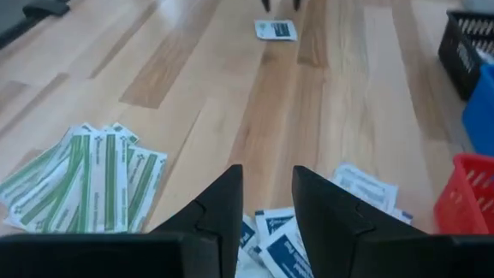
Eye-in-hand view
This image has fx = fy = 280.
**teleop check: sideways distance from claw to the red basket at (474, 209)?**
right 12.5 cm

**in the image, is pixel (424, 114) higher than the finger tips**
yes

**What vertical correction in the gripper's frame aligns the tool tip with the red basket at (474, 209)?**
down 4.5 cm

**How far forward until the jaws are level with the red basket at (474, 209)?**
~3.8 cm

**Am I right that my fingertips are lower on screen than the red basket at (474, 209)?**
no

